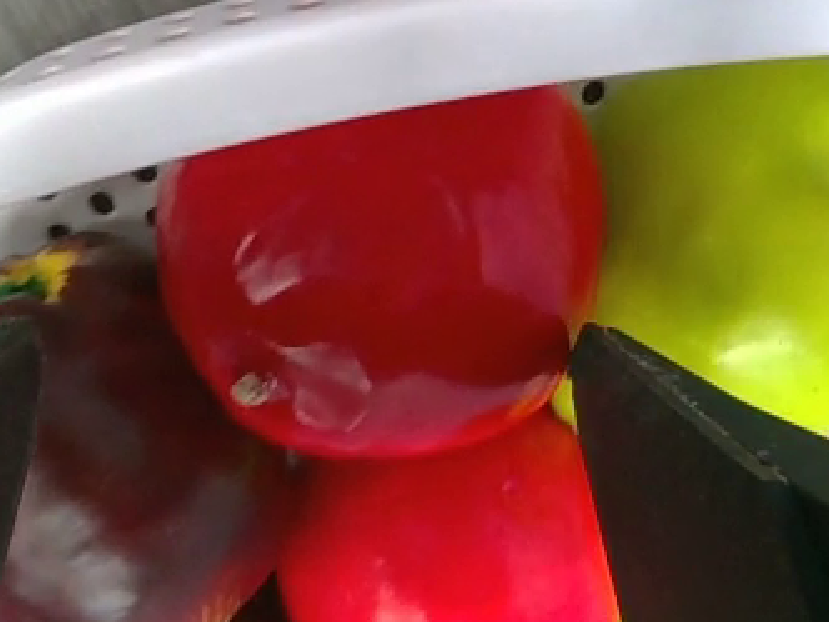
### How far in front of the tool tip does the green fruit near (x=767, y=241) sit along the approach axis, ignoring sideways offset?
1.5 centimetres

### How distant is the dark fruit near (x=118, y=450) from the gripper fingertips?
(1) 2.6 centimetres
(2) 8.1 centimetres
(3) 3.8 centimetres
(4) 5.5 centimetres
(3) 3.8 centimetres

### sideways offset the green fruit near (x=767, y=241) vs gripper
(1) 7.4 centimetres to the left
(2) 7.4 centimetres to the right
(2) 7.4 centimetres to the right

